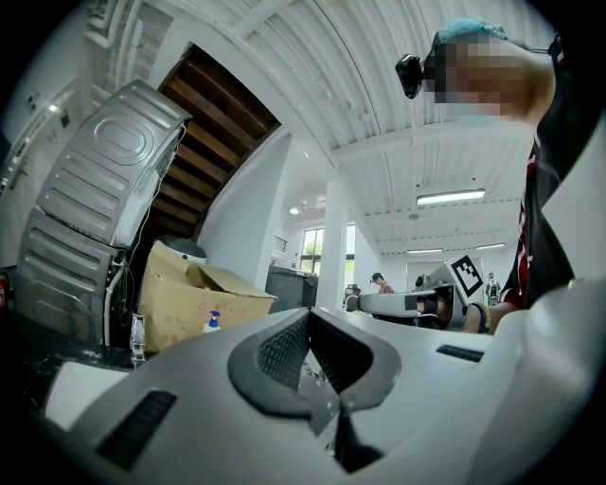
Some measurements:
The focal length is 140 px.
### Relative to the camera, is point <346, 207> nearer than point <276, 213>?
No.

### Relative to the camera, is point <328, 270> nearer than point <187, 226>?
Yes.

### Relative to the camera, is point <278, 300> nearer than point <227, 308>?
No.

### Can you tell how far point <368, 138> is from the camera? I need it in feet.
I'd say 4.7 ft.

